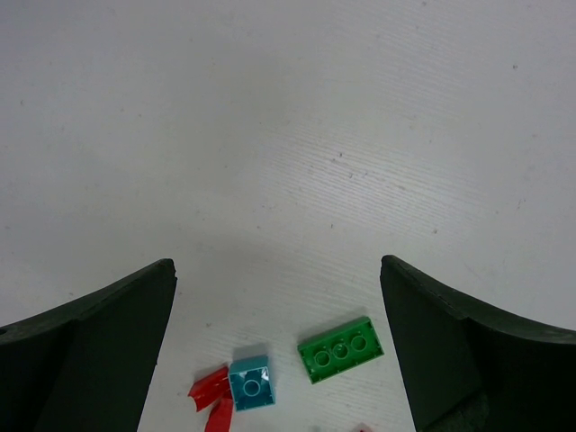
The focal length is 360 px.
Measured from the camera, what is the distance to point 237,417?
0.296 metres

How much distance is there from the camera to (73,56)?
28.6cm

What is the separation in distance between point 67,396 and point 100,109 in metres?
0.268

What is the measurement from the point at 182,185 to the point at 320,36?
0.168 metres

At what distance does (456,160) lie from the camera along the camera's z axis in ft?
0.973

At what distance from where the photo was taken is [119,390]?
0.100m

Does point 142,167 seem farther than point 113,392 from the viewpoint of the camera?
Yes

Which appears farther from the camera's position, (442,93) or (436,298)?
(442,93)

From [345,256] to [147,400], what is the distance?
20.4 centimetres

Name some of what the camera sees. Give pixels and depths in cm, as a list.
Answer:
- green brick [341,348]: 28.8 cm

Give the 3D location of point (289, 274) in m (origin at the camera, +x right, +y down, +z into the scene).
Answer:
(0.000, 0.047, 0.295)

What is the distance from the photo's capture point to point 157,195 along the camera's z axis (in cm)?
29.0

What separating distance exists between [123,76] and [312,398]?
0.308 m

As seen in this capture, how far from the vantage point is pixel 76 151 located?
0.945 ft

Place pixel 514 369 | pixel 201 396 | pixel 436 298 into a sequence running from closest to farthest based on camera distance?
pixel 514 369, pixel 436 298, pixel 201 396

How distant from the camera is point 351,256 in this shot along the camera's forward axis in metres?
0.296

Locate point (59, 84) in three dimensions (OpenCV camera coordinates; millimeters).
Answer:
(-187, -110, 287)

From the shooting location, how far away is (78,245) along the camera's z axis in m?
0.290
